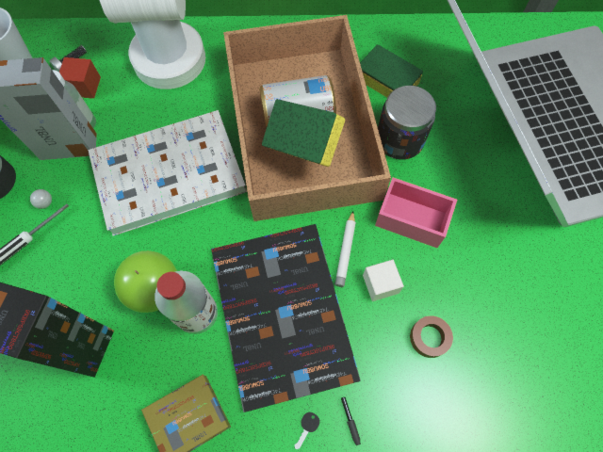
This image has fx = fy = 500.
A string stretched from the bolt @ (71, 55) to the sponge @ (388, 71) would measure 54 cm.
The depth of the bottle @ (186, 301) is 59 cm.
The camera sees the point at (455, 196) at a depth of 77 cm.
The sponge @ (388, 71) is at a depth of 82 cm.
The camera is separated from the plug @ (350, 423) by 64 cm.
